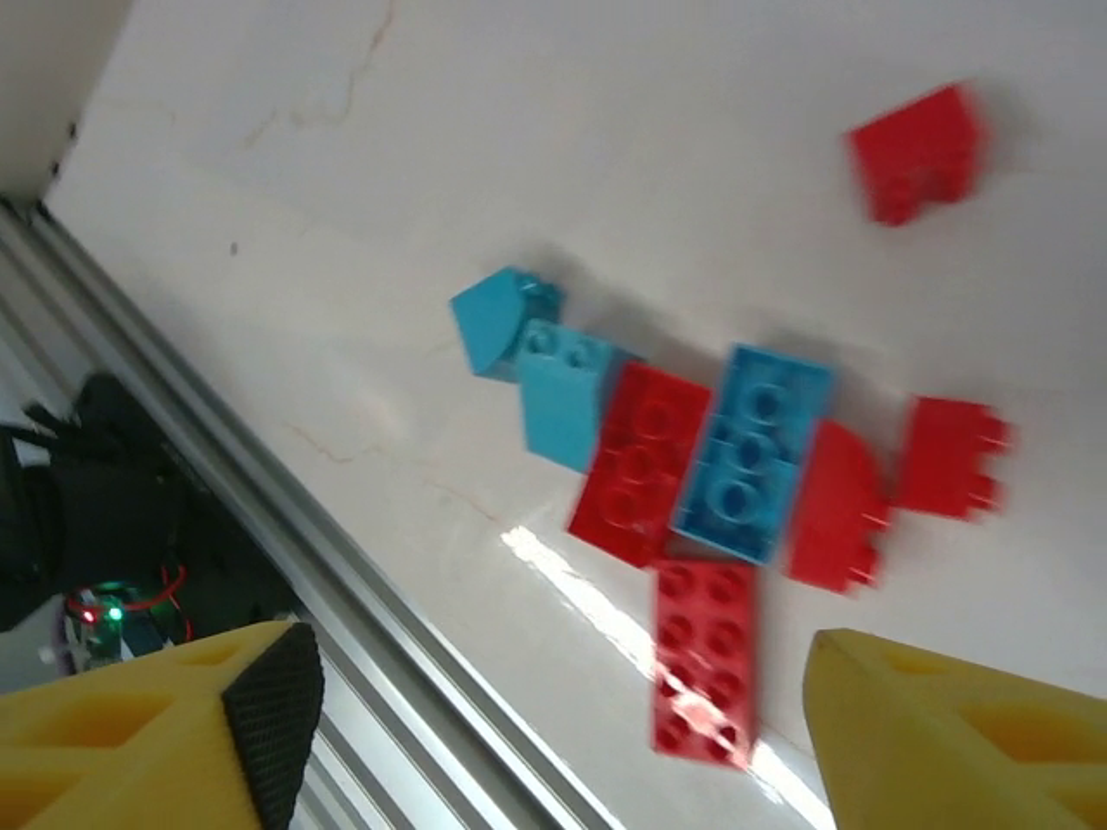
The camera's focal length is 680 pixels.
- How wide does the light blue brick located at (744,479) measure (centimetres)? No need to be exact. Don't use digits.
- Three centimetres.
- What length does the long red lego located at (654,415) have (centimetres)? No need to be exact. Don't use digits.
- Six centimetres.
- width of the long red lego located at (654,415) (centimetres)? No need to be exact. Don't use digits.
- Three centimetres.
